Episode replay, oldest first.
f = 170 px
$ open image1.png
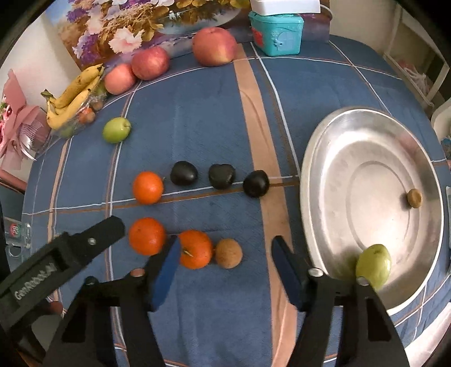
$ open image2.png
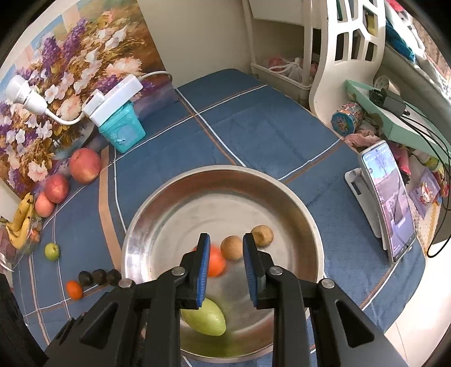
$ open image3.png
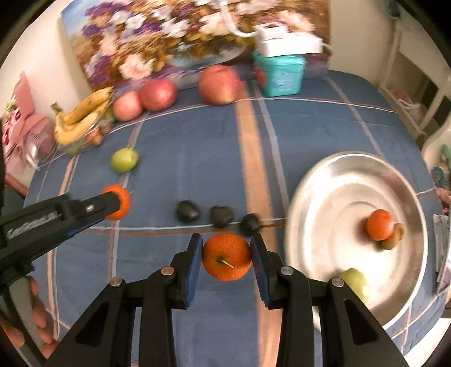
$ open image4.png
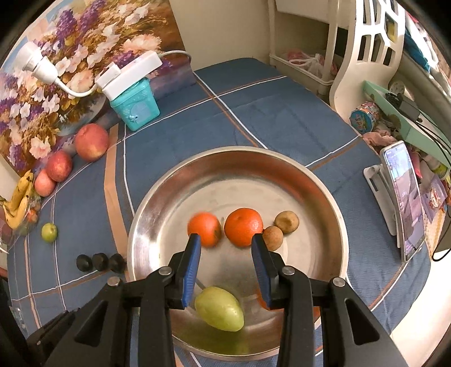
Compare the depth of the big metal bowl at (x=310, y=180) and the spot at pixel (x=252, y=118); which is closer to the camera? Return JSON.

{"result": "big metal bowl at (x=310, y=180)"}

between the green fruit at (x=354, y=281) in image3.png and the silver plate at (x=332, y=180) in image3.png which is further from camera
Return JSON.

{"result": "silver plate"}

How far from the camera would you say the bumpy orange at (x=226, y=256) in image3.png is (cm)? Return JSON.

{"result_cm": 10.4}

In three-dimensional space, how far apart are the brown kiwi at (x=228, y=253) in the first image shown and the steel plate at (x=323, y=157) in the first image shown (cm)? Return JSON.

{"result_cm": 12.8}

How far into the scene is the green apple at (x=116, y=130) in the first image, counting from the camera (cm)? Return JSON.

{"result_cm": 20.1}

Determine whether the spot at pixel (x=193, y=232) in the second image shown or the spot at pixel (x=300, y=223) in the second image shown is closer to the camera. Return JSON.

{"result": "spot at pixel (x=300, y=223) in the second image shown"}

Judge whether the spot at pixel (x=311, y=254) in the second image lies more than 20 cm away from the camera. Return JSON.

{"result": false}

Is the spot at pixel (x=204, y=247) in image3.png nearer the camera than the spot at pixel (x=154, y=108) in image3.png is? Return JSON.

{"result": true}

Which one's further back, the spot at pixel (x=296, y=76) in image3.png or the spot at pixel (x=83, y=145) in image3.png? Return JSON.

{"result": "spot at pixel (x=83, y=145) in image3.png"}

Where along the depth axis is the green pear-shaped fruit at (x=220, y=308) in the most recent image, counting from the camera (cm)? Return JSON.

{"result_cm": 12.8}

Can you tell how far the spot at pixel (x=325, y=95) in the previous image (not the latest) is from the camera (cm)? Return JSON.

{"result_cm": 27.0}

